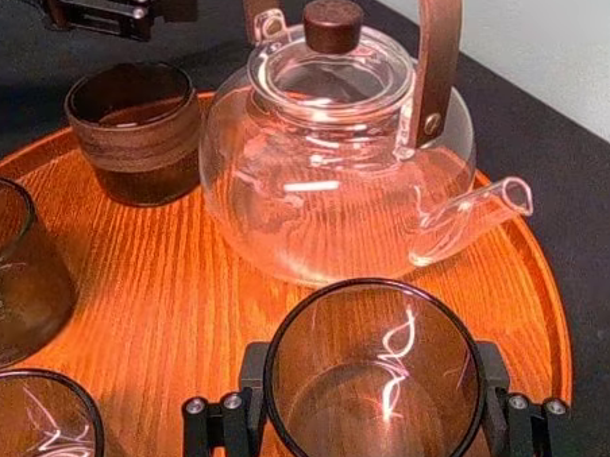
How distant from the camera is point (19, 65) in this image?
17.91 inches

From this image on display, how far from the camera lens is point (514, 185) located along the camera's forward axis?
199mm

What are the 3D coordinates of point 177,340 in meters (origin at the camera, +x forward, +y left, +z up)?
(0.259, 0.059, -0.052)

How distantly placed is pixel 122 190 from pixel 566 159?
28.3 cm

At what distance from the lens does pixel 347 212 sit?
0.233 meters

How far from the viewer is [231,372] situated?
9.69 inches

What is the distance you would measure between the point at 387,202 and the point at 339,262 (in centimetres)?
3.8

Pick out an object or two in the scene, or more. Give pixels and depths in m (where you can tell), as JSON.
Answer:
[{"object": "clear glass teapot", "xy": [336, 167]}, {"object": "round wooden tray", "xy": [188, 316], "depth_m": 0.268}, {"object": "ribbed brown cup", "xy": [135, 134], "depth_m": 0.285}]

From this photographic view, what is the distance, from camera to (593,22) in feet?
1.089

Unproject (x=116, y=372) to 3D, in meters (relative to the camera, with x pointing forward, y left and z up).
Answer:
(0.249, 0.084, -0.064)

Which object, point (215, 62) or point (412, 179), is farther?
point (215, 62)

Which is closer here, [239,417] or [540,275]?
[239,417]

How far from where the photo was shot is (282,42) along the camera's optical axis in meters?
0.257

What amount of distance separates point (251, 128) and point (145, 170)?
0.084 m

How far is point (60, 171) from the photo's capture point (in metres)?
0.350

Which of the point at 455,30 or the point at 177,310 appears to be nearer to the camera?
the point at 455,30

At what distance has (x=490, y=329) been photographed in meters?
0.252

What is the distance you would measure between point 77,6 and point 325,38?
0.431ft
